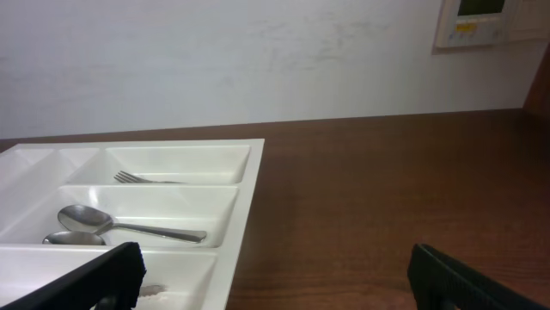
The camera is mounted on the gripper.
The gap from the gripper tips to the tray at pixel x=64, y=183 is around 39 cm.
